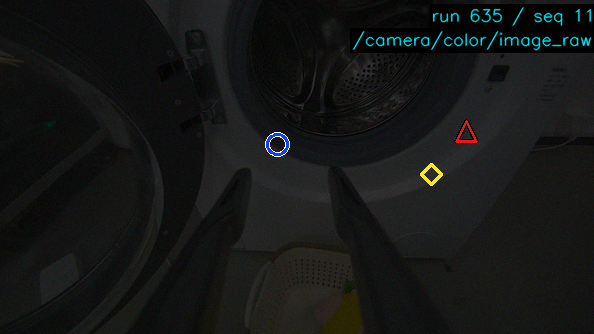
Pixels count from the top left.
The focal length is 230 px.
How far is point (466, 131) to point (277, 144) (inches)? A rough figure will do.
12 inches

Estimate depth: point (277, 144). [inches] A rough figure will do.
16 inches

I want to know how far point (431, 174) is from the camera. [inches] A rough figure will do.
16 inches

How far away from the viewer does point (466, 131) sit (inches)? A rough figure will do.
14 inches

